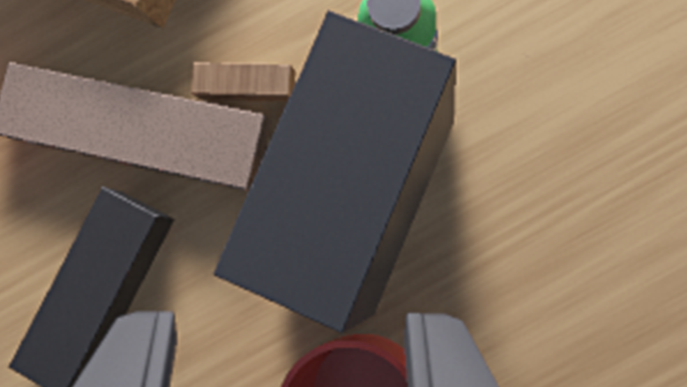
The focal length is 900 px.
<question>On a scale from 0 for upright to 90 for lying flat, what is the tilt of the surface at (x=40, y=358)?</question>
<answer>90 degrees</answer>
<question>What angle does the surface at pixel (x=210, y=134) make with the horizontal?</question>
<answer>0 degrees</answer>
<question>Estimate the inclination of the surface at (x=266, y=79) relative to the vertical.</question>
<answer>90 degrees</answer>
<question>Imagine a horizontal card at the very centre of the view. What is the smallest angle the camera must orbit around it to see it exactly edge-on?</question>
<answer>82 degrees</answer>
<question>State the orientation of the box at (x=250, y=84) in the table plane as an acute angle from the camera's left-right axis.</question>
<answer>3 degrees</answer>
